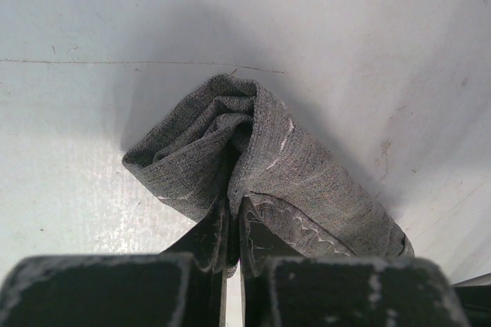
the cloth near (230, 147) L-R distance from jaws	left 0.1 in
approach-axis distance from fingertips to the cloth	0.7 in
